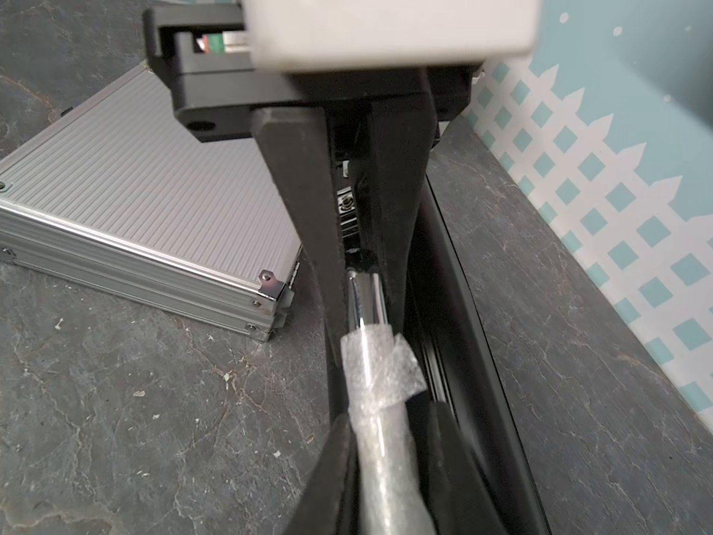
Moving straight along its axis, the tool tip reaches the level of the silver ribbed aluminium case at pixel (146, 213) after 177 millimetres.
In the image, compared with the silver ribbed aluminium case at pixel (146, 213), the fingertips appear lower.
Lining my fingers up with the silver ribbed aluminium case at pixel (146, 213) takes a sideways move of 177 millimetres left.
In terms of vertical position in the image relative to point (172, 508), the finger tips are further up.
